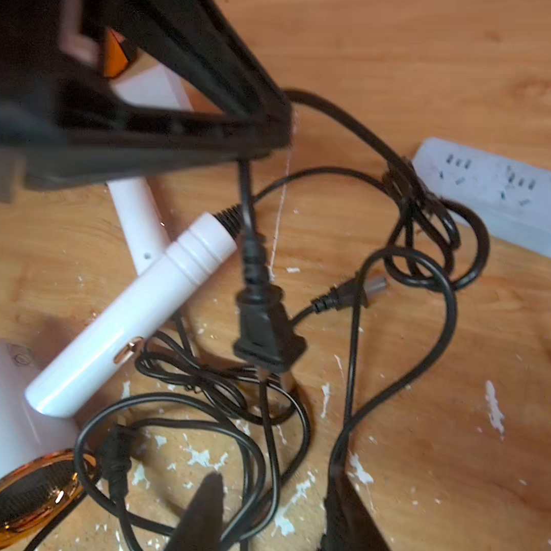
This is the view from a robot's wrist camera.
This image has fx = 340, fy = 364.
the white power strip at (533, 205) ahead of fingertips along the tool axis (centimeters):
17.0
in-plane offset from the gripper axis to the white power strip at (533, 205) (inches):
6.7 to the right, 1.4 up
